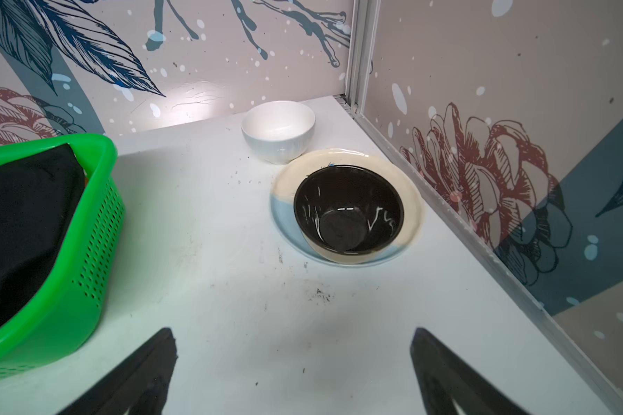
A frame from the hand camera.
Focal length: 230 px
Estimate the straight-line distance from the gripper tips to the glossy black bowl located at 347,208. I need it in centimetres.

21.8 cm

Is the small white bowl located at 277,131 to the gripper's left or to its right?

Left

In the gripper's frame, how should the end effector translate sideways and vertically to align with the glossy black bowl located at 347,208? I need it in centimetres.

Right by 6.9 cm, down by 4.4 cm

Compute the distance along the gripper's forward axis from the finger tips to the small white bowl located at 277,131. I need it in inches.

15.2 in

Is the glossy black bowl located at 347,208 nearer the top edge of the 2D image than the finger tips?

Yes

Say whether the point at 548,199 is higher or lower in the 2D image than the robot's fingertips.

Higher

